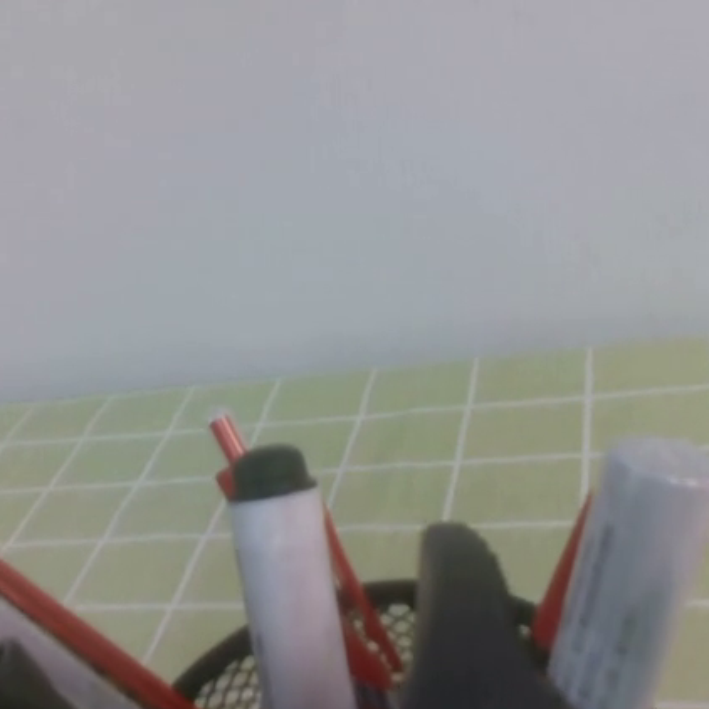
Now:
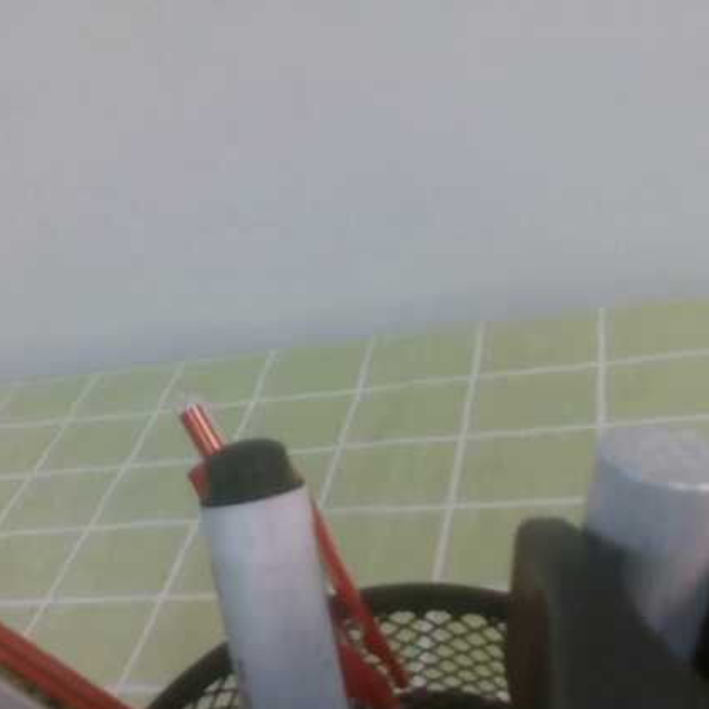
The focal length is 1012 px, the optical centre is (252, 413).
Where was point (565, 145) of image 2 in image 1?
[557, 193]
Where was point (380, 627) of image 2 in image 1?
[380, 618]
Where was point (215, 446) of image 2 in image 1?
[240, 451]
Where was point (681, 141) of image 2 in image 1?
[665, 192]
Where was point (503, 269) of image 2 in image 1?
[498, 307]
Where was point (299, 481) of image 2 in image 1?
[313, 482]
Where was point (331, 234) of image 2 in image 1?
[337, 269]
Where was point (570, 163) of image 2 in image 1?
[562, 210]
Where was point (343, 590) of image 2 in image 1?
[348, 584]
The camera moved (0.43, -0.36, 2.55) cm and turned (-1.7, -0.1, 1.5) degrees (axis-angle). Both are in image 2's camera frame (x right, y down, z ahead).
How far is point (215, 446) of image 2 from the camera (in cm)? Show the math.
Same point in image 1: (240, 451)
Lens distortion: small
With the camera's turn undone = (240, 451) rotated by (1.7, 0.1, -1.5) degrees = (242, 421)
Parallax in x = 242 - 215 = 27 px
Pixels from centre = 242 - 252 = -10 px
Depth = (focal length * move right - pixels from centre * move ahead) / parallax = (1012 * 0.43 - (-10) * 2.55) / 27 = (435.16 - (-25.5)) / 27 = 460.66 / 27 = 17.1 cm
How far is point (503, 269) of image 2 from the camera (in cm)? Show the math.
Same point in image 1: (498, 307)
Lens distortion: small
With the camera's turn undone = (498, 307) rotated by (1.7, 0.1, -1.5) degrees = (498, 270)
Parallax in x = 498 - 503 = -5 px, too small to triangulate
Depth ~ 44.6 cm
